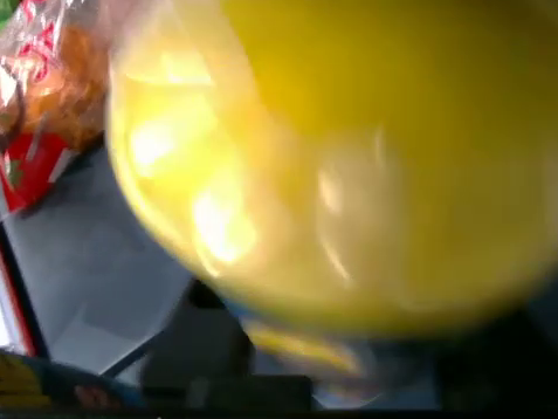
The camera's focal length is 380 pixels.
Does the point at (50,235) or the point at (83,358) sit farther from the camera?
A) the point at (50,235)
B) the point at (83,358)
A) the point at (50,235)
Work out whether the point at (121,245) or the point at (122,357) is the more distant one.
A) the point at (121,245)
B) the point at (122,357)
A) the point at (121,245)
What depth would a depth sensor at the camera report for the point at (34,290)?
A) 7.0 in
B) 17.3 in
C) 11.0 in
C) 11.0 in
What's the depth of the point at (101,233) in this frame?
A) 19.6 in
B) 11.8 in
B) 11.8 in
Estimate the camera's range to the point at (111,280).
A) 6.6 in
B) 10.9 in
B) 10.9 in
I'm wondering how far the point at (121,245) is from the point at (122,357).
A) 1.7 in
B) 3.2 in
B) 3.2 in
